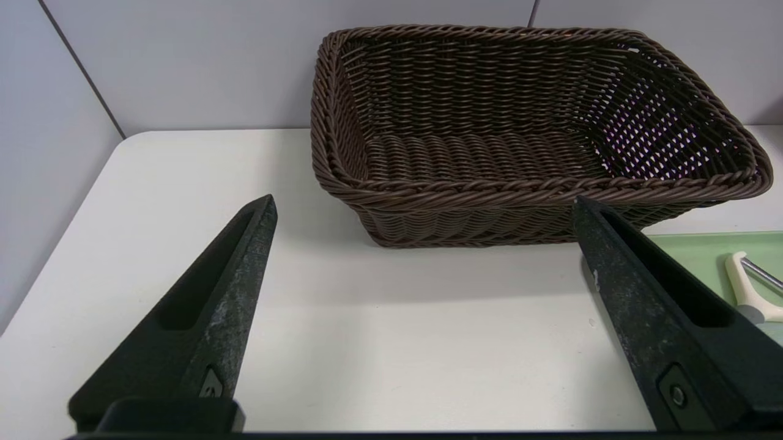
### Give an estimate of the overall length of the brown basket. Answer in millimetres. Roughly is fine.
294 millimeters

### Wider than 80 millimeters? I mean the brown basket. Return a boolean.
True

